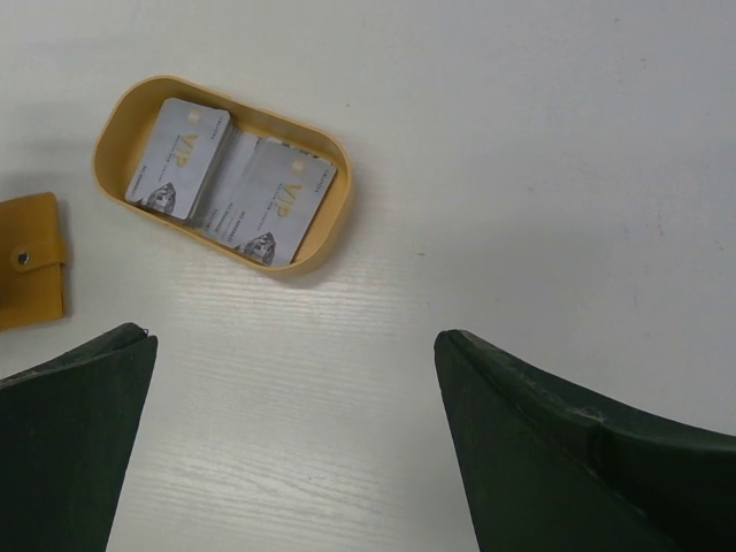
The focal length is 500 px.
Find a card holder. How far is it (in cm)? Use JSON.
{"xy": [22, 252], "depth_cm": 38.8}
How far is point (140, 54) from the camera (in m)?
0.417
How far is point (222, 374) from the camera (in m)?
0.356
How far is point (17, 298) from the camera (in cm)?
38.4
